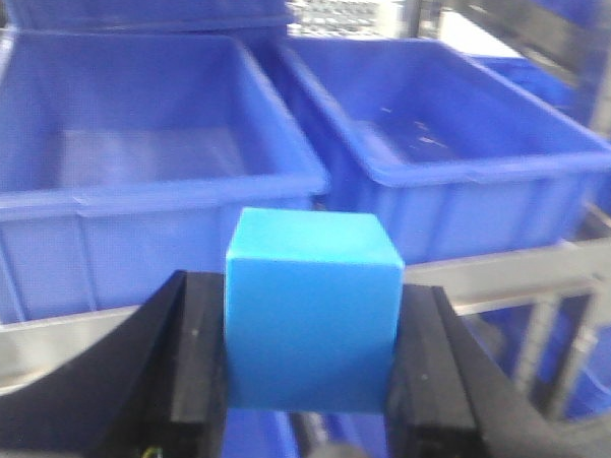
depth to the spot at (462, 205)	64.4 cm.
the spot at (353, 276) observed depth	9.7 cm.
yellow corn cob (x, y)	Not in this picture.
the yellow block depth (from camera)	No yellow block visible.
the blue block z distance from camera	9.9 cm.
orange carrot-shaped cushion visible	No.
